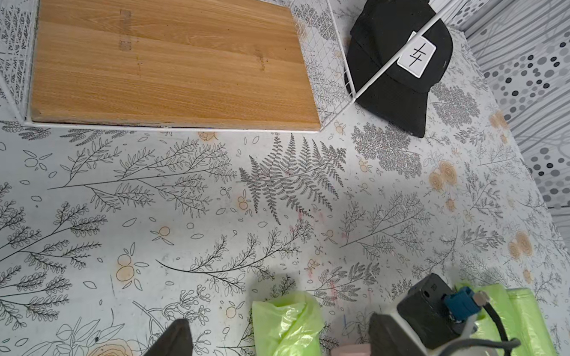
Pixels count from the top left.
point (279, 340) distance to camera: 23.6 centimetres.
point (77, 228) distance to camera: 23.4 centimetres.
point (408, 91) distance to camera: 46.6 centimetres.
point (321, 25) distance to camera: 46.5 centimetres.
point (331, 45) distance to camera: 46.0 centimetres.
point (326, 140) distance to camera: 38.7 centimetres.
